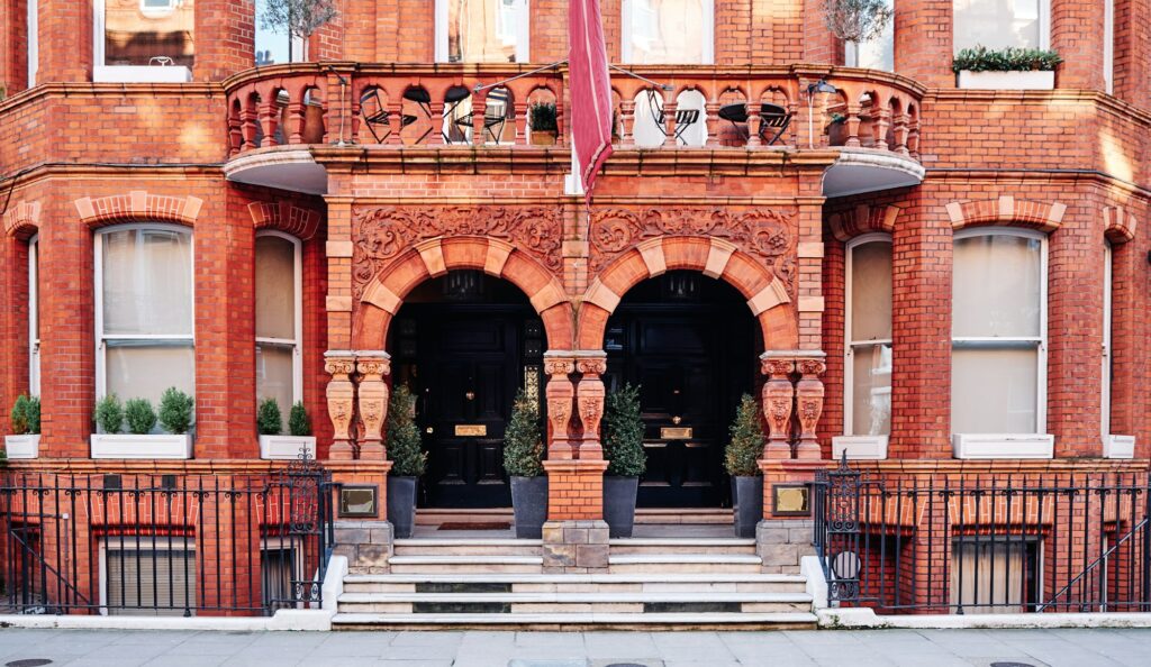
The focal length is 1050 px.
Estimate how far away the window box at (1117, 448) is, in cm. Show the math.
Opposite edges: (1103, 446), (1135, 446)
Actual size ≈ 34.5 cm
Size in the image = 1135 − 1103 = 32 px
Distance from the camera = focal length × actual size ÷ size in the image = 1050 × 34.5 ÷ 32 = 1132.0 cm
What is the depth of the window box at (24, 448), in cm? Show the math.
Opposite edges: (4, 446), (38, 446)
Actual size ≈ 36.5 cm
Size in the image = 38 − 4 = 34 px
Distance from the camera = focal length × actual size ÷ size in the image = 1050 × 36.5 ÷ 34 = 1127.2 cm
